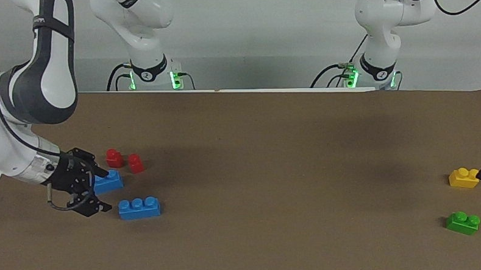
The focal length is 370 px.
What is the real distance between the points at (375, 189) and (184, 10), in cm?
120.6
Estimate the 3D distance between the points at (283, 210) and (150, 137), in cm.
46.3
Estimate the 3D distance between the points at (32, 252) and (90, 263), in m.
0.149
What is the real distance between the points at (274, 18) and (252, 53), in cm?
22.1
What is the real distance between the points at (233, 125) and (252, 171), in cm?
18.3
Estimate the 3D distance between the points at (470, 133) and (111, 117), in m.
1.112
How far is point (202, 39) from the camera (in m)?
1.803
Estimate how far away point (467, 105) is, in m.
1.223
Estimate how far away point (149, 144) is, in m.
1.107
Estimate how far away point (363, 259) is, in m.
0.916
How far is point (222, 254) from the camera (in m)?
0.917
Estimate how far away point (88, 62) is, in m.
1.881
